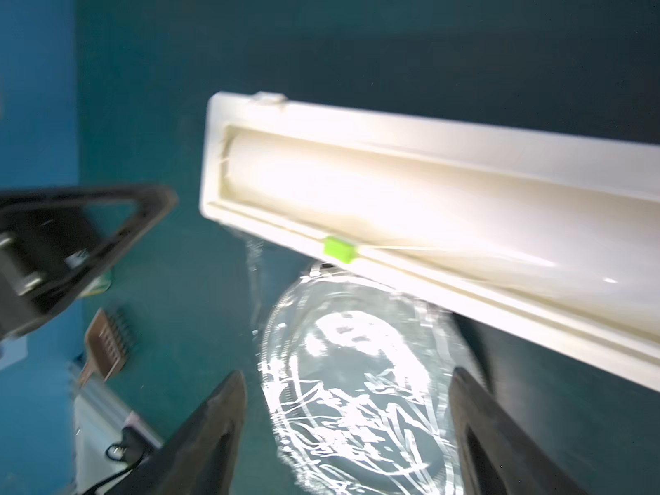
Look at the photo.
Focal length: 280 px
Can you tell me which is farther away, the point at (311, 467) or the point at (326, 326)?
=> point at (311, 467)
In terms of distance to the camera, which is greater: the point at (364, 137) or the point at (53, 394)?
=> point at (53, 394)
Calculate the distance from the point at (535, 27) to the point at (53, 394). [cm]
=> 93.1
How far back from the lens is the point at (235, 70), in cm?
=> 30.0
